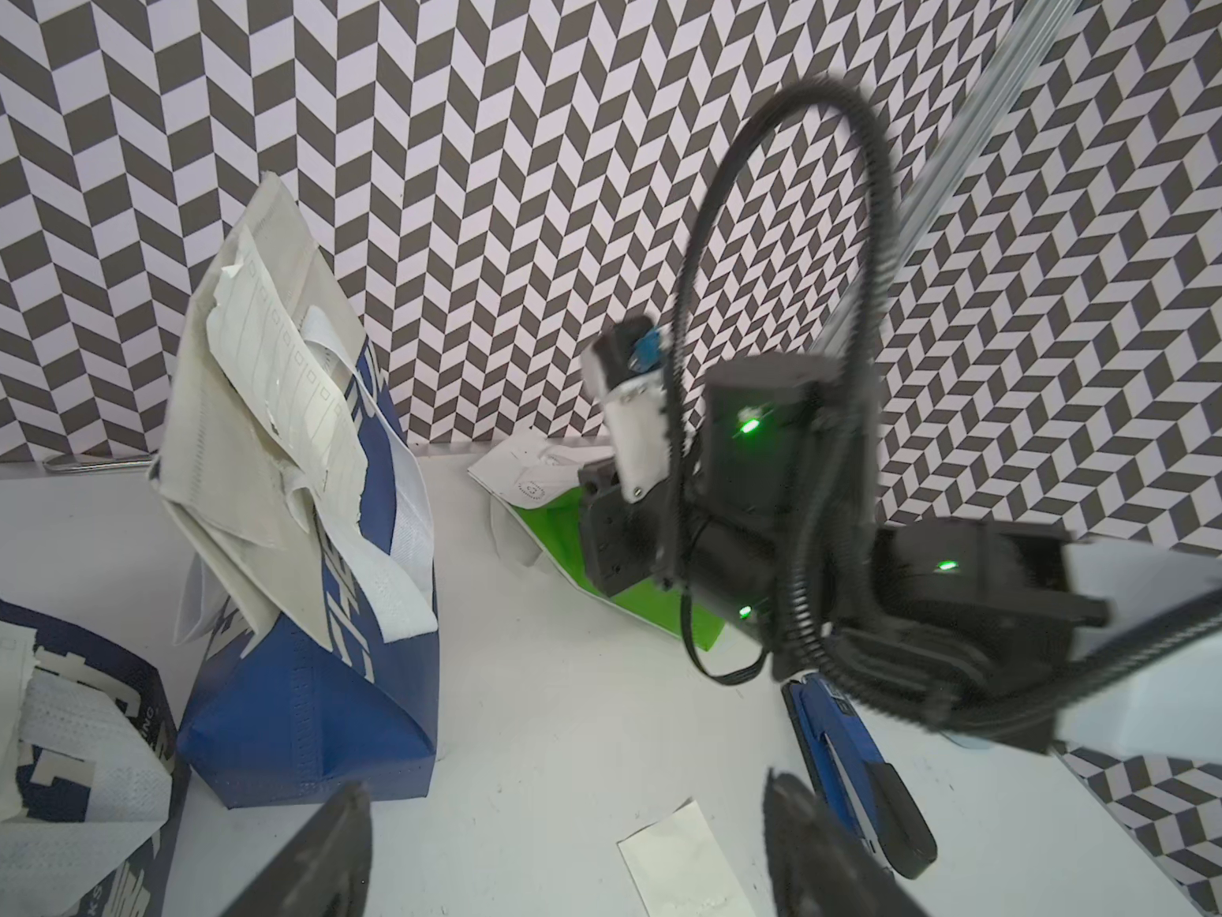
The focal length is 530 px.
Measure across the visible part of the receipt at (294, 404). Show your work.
Physical size ≈ 11.9 cm
Edges: (220, 275), (358, 516)
Size in pixels = sqrt((358 - 220)^2 + (516 - 275)^2) = 278 px
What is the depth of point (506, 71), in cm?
38.7
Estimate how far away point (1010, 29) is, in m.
0.535
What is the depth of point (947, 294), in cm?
63.3
